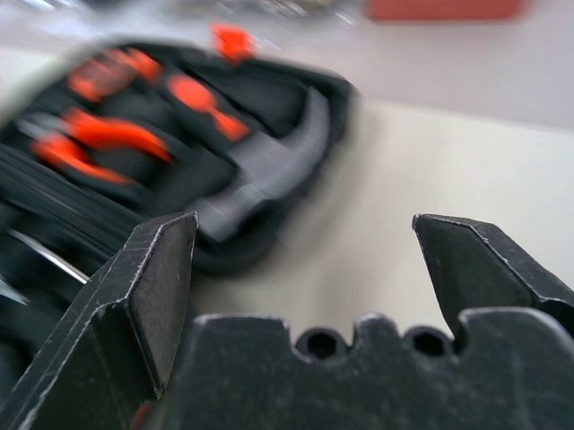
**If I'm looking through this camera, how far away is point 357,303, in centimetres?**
16.4 cm.

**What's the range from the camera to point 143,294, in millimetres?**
64 mm.

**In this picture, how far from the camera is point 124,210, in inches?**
7.7 in.

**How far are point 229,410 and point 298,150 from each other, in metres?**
0.174 m.

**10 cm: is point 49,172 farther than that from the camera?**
Yes.

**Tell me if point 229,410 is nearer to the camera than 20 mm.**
No.

